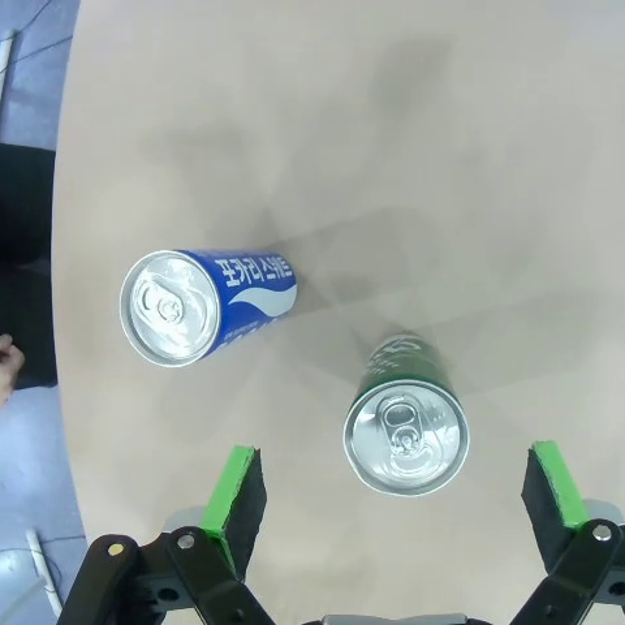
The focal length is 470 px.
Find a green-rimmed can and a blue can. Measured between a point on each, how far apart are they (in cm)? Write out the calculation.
Green-rimmed can: pixel (405, 432), depth ~ 19.1 cm
Blue can: pixel (188, 300), depth ~ 19.8 cm
Gap in the image plane ~ 10.9 cm
Depth gap = 19.8 - 19.1 = 0.7 cm
Straight-line distance = sqrt(gap in the image plane**2 + depth gap**2) = sqrt(10.9**2 + 0.7**2) = 10.9 cm
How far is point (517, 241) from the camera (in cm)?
29.6
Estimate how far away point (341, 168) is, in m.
0.305
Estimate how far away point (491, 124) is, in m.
0.288
